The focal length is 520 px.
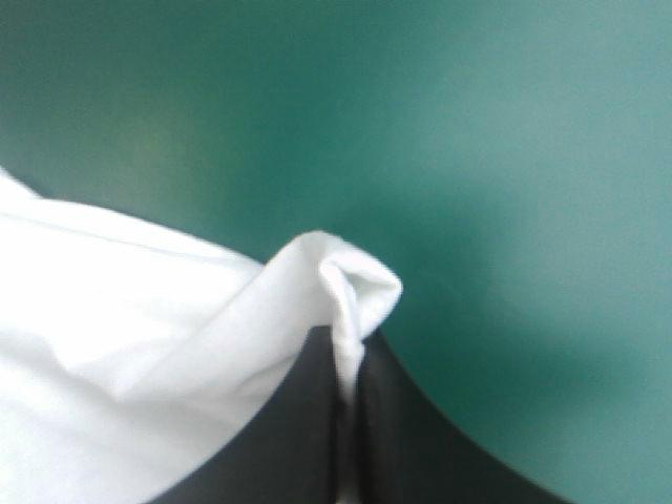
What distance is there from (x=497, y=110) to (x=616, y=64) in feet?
0.094

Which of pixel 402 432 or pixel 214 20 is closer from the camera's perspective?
pixel 402 432

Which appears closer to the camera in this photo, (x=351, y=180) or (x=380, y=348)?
(x=380, y=348)

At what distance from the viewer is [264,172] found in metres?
0.143

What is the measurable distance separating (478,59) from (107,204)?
0.364ft

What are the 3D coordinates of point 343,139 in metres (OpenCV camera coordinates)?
(0.002, -0.024, 0.138)

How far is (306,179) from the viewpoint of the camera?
0.463 feet

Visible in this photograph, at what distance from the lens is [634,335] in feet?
0.414

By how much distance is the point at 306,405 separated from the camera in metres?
0.084

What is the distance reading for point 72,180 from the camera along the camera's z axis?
15.4 cm

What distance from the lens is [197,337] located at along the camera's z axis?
5.58 inches

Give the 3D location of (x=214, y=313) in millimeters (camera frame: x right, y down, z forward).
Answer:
(-34, 24, 146)

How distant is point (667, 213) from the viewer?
12.4 centimetres

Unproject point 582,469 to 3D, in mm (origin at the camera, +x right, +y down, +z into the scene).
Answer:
(61, 60, 130)

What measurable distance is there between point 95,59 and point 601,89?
13.6cm

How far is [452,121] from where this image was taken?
5.20 inches

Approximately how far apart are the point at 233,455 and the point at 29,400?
116 millimetres

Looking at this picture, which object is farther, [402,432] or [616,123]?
[616,123]

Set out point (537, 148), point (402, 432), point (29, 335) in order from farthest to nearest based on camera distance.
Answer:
point (29, 335) → point (537, 148) → point (402, 432)

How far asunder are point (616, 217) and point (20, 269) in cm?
16.5

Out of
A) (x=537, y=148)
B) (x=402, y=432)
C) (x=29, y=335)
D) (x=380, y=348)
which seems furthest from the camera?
(x=29, y=335)

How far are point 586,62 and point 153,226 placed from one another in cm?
12.3

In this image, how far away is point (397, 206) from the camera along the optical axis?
136 millimetres
